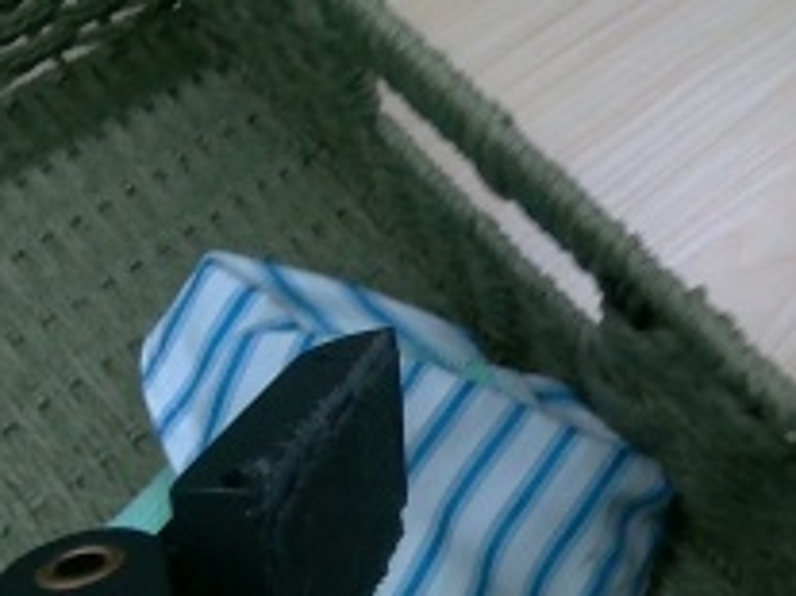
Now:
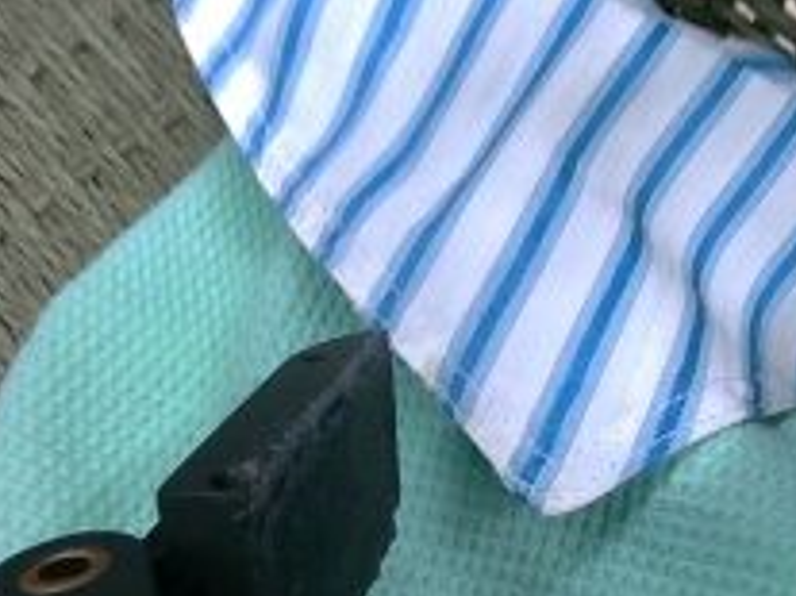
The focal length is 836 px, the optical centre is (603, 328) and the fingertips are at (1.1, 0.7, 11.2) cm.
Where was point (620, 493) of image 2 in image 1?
out of view
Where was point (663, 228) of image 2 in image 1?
[463, 528]
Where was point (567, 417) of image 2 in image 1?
out of view
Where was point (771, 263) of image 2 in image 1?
[547, 545]
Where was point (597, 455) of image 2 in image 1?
out of view
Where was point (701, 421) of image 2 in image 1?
out of view
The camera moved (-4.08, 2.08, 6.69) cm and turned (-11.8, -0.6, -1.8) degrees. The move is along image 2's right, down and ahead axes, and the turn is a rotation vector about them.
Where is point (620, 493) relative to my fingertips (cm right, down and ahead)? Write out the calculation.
In image 1: out of view, so can't triangulate
Estimated depth ≈ 12.5 cm
Right of the camera = (x − centre x) × depth ÷ focal length = (620 − 603) × 12.5 ÷ 836 = 0.3 cm
Down from the camera = (y − centre y) × depth ÷ focal length = (493 − 328) × 12.5 ÷ 836 = 2.5 cm
Offset = (right, down, depth) − fingertips = (0.3, 2.5, 12.5) − (1.1, 0.7, 11.2) = (-0.8, 1.8, 1.3) cm
If I closed now, would that point be between the fingertips? no
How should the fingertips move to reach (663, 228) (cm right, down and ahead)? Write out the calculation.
In image 1: (463, 528)
Lens distortion: small
Corrected for the turn = (463, 528) rotated by (11.8, 0.6, 1.8) degrees = (472, 348)
Parallax in x = 472 − 663 = -191 px
Pixels from centre = 472 − 603 = -131 px
Depth = (focal length × move right − pixels from centre × move ahead) ÷ parallax = (836 × (-4.08) − (-131) × 6.69) ÷ (-191) = (-3410.88 − (-876.39)) ÷ (-191) = -2534.49 ÷ (-191) = 13.3 cm
Right of the camera = (x − centre x) × depth ÷ focal length = (663 − 603) × 13.3 ÷ 836 = 1.0 cm
Down from the camera = (y − centre y) × depth ÷ focal length = (228 − 328) × 13.3 ÷ 836 = -1.6 cm
Offset = (right, down, depth) − fingertips = (1.0, -1.6, 13.3) − (1.1, 0.7, 11.2) = (-0.1, -2.3, 2.1) cm
If I closed now, would that point be between the fingertips? no
